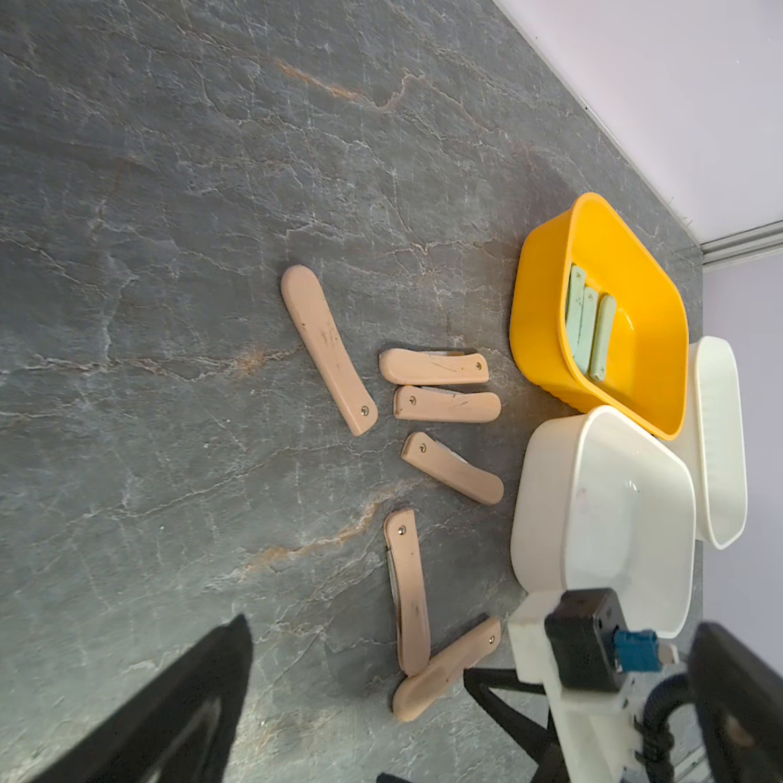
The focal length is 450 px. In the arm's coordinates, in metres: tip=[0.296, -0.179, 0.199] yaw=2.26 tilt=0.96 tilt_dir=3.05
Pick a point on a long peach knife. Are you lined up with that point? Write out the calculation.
Long peach knife: pixel (300, 286)
Where the gripper would land, going straight down: (194, 547)
Offset right in the image ≈ 0.040 m
Offset up in the image ≈ 0.132 m
Image right, in the arm's axes = (cos(yaw), sin(yaw)) = (cos(2.26), sin(2.26)) = (-0.636, 0.772)
Image up, in the arm's axes = (-sin(yaw), cos(yaw)) = (-0.772, -0.636)
Move = offset right × image right + offset up × image up = 0.040 × (-0.636, 0.772) + 0.132 × (-0.772, -0.636) = (-0.127, -0.053) m
Target = tip + move = (0.296, -0.179) + (-0.127, -0.053) = (0.169, -0.232) m
Length of the move = √((-0.127)² + (-0.053)²) = 0.138 m
Lined up (within 0.02 m)? 0.138 ≥ 0.02, so no
